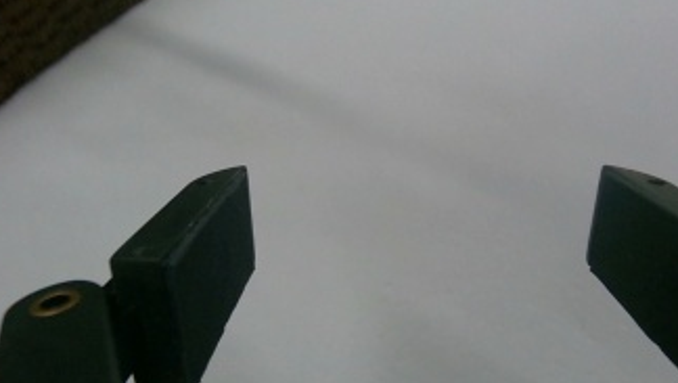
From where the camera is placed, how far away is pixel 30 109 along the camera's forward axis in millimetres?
336

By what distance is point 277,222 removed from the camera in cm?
23.3

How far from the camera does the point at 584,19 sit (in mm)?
244

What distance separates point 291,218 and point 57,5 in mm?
254

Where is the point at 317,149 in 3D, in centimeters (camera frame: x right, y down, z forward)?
(-1.1, -2.3, 24.9)

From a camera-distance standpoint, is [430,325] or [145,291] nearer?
[145,291]

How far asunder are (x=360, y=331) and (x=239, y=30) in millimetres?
228

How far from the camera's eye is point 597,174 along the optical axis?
199 mm

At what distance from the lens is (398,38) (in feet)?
0.91

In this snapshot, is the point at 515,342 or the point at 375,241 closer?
the point at 515,342

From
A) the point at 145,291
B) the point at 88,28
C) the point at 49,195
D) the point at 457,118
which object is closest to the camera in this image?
the point at 145,291

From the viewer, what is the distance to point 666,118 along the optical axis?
202 mm

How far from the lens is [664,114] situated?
204 mm

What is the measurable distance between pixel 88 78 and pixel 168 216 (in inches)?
12.07

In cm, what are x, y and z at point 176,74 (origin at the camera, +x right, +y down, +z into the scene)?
(-10.9, -8.0, 31.4)

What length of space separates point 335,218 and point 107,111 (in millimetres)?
187

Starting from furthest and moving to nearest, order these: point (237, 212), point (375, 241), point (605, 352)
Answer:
point (375, 241)
point (605, 352)
point (237, 212)

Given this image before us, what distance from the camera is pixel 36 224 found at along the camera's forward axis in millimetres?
278

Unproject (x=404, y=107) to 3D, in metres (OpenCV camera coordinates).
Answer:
(0.037, -0.046, 0.247)

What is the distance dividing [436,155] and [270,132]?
0.10m

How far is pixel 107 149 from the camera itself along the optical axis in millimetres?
294

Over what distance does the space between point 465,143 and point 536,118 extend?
0.04 m

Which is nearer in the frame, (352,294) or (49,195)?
(352,294)
